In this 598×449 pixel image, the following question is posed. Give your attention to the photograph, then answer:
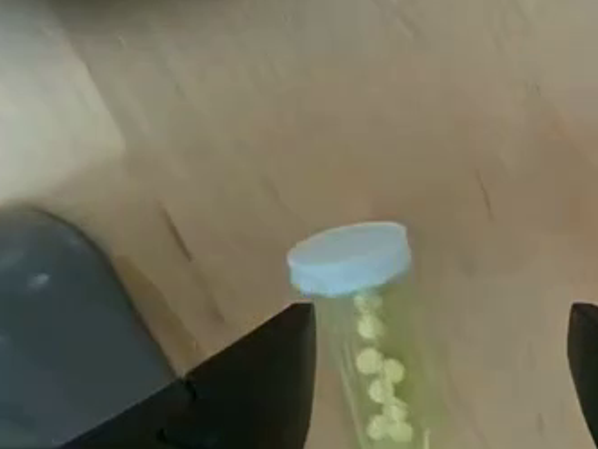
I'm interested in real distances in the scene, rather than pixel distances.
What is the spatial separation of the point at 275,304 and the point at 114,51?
0.070 m

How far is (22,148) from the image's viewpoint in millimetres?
153

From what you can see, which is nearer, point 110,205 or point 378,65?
point 378,65

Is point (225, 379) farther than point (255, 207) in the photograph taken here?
No

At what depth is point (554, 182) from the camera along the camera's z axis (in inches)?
5.07

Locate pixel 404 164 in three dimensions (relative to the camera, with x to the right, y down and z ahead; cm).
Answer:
(2.5, -1.4, 13.5)

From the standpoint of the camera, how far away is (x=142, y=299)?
0.517 feet

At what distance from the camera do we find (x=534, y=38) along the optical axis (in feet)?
0.400

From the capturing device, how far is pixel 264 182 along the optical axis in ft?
0.468

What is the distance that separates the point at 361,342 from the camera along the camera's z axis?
0.147 meters

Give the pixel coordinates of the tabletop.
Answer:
(577, 144)

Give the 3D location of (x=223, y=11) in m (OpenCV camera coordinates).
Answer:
(-0.016, -0.047, 0.135)

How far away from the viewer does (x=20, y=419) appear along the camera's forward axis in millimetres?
163

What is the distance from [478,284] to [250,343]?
0.238ft

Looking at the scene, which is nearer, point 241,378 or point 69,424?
point 241,378

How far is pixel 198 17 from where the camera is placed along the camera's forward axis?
0.446 feet

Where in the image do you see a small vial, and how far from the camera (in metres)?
(369,351), 0.148 metres

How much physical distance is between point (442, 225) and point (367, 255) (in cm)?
2.0

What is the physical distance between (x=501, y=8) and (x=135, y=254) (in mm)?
106
